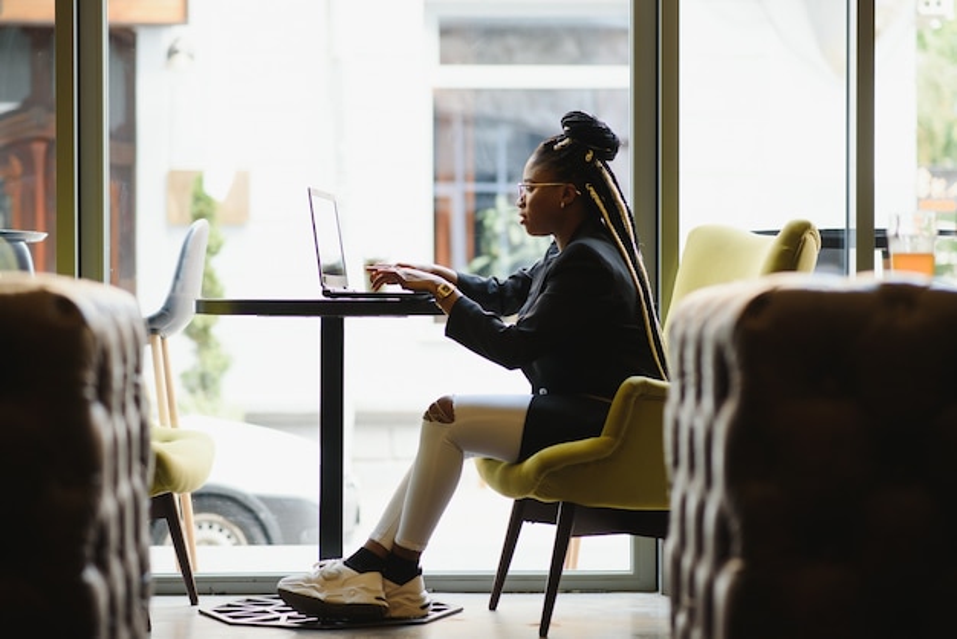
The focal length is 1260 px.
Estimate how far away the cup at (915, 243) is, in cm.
360.7
